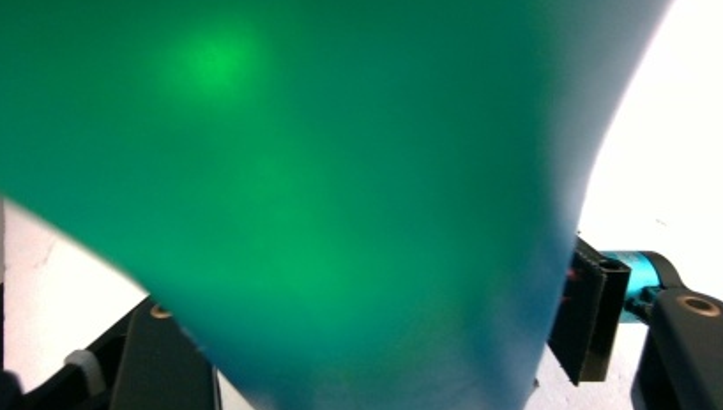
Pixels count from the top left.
Measured from the camera, the point at <704, 37> is 10.0 inches away.
In camera coordinates, the point at <25, 386> has a depth of 6.7 inches.
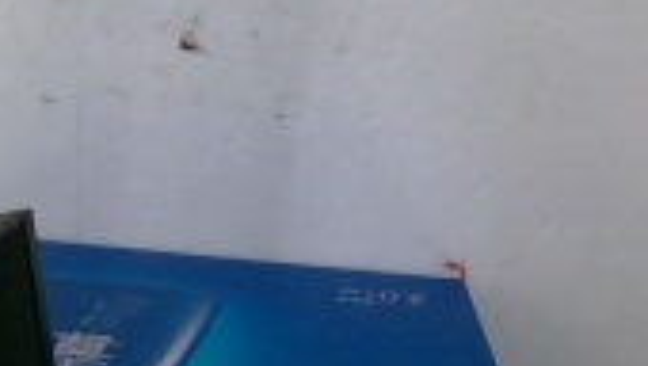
Measured from the camera, the point at <333, 158> is 12.7 inches away.
In camera coordinates, the point at <283, 13> has a depth of 12.2 inches.
